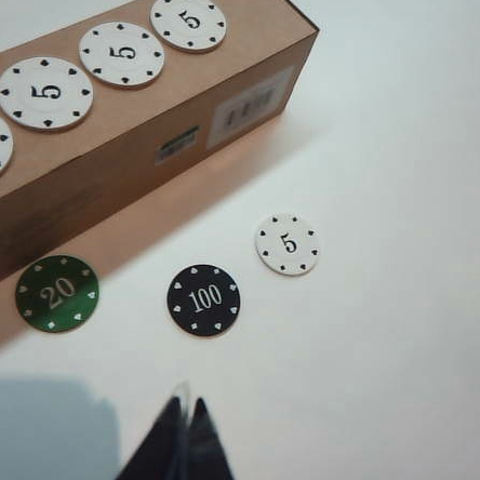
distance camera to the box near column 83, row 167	21 cm.
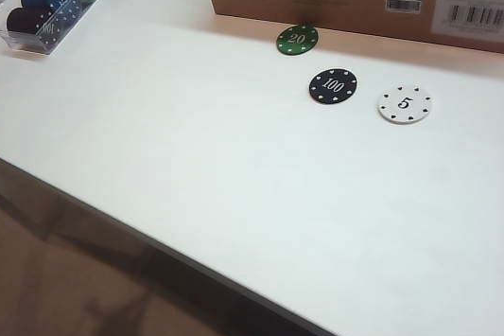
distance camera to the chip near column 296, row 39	41 cm.
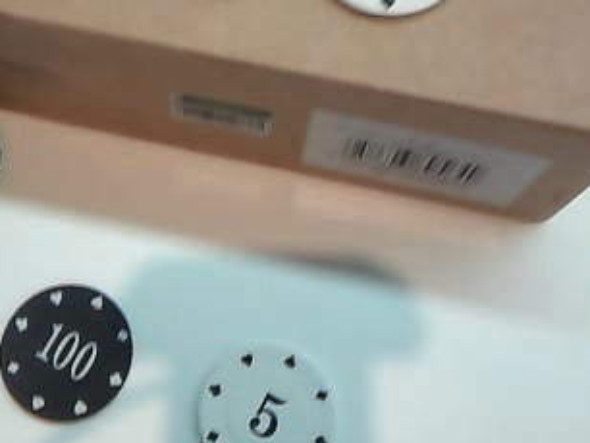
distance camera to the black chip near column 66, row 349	25 cm.
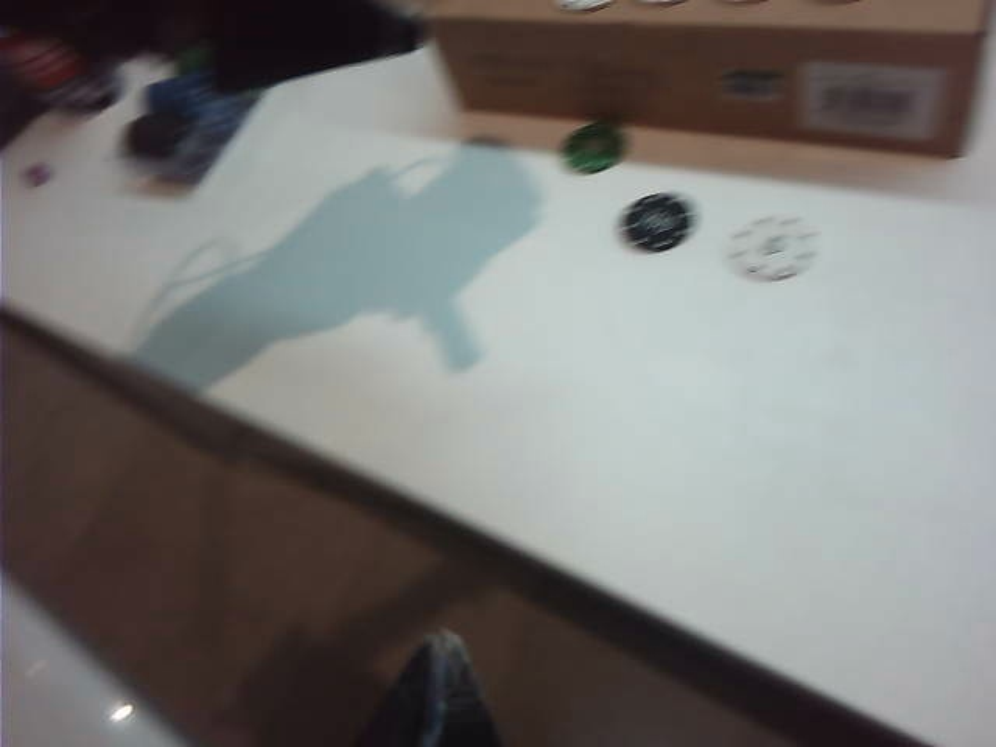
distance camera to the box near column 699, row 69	36 cm.
